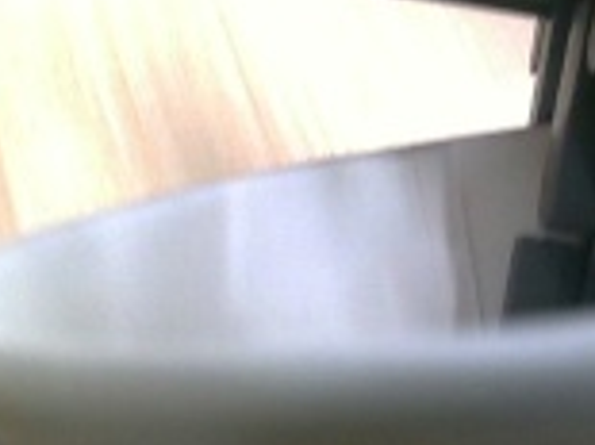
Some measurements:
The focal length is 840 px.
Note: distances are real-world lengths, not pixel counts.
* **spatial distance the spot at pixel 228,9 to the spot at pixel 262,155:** 5.9 cm
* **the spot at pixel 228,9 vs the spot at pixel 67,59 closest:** the spot at pixel 67,59
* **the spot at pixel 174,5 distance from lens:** 25.6 cm
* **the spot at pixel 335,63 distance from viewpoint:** 31.3 cm
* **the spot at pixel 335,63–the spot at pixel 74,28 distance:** 11.6 cm
